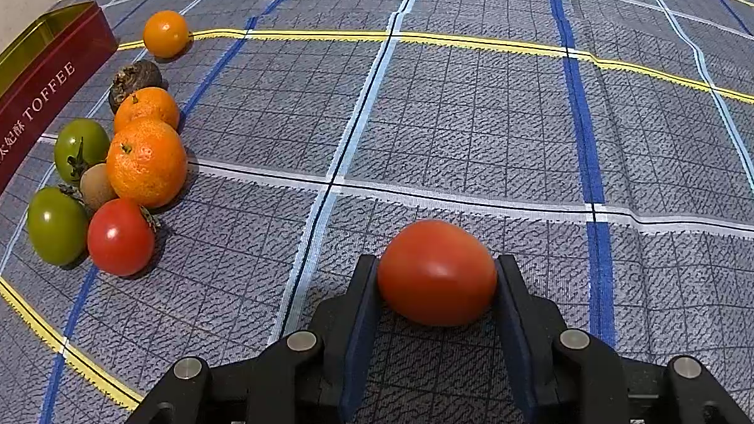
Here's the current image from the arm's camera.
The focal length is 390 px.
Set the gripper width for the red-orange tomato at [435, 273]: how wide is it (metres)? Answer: I'd say 0.03 m.
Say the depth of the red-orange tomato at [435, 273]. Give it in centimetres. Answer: I'd say 10 cm.
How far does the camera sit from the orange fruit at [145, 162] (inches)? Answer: Close to 5 in.
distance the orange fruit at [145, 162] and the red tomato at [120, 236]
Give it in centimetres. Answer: ~3 cm
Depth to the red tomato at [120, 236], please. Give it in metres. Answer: 0.11 m from the camera.
